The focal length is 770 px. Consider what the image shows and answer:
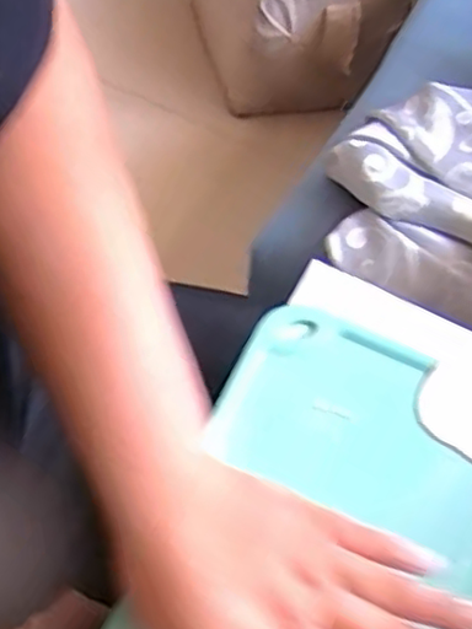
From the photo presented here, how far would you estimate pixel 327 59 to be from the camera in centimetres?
123.6

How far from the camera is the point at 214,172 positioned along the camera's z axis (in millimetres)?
1268

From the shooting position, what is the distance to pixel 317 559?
1.076 feet

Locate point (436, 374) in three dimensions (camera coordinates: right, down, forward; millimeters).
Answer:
(106, 31, 419)

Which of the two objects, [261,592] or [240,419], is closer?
[261,592]

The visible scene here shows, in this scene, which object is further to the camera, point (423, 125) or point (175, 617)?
point (423, 125)

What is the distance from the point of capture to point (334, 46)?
120.3 cm

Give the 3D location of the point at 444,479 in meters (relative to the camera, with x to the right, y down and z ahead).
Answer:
(0.102, 0.081, 0.392)

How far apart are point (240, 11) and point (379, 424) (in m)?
0.97

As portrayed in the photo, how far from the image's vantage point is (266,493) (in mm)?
340

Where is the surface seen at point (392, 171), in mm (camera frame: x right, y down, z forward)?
(134, -123, 666)

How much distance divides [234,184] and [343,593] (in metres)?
0.98

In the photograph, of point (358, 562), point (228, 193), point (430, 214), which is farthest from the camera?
point (228, 193)

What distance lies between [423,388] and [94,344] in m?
0.19

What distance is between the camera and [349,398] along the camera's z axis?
0.41 meters

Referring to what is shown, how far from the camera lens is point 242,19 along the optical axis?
3.979 ft

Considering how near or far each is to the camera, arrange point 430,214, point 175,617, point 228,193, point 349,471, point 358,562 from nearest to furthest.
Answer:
point 175,617, point 358,562, point 349,471, point 430,214, point 228,193

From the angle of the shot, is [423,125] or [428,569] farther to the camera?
[423,125]

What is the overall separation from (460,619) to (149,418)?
14.9 centimetres

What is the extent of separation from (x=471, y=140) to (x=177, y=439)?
0.46 m

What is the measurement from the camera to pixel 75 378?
312 mm

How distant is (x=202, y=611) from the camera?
0.989ft

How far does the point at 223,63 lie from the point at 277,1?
9.05 inches
